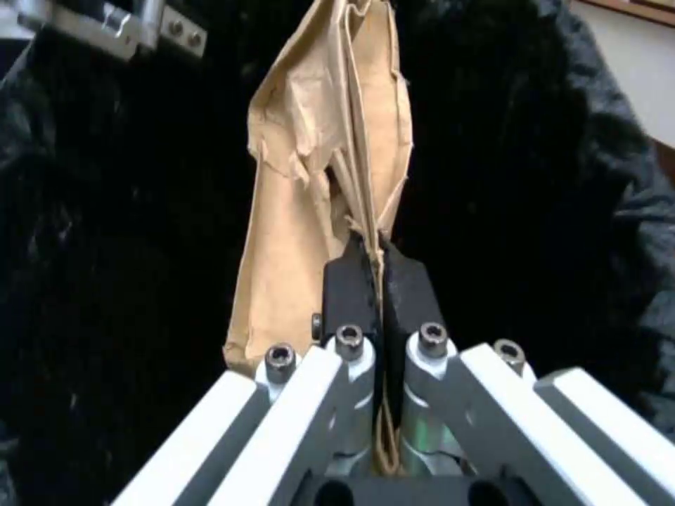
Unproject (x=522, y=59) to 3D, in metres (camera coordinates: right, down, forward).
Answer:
(0.100, -0.080, 0.184)

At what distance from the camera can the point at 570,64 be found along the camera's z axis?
0.16 meters

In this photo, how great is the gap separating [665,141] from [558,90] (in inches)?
30.56

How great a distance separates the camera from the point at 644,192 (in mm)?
140

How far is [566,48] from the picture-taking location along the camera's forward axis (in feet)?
0.53

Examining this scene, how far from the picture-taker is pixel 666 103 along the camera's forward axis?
0.69 meters

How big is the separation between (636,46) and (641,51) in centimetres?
1.4

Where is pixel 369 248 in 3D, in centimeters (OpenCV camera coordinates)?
(1.2, -0.2, 13.0)

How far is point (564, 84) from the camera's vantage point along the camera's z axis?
0.16m

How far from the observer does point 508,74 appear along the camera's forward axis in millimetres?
192

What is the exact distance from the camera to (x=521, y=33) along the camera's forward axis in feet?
0.59

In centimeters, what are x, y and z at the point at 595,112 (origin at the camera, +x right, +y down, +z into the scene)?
(11.6, -4.8, 15.2)

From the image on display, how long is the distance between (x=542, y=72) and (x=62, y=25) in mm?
213

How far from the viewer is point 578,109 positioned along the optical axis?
0.523ft

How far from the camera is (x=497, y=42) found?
0.19 m

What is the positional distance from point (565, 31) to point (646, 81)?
2.567ft
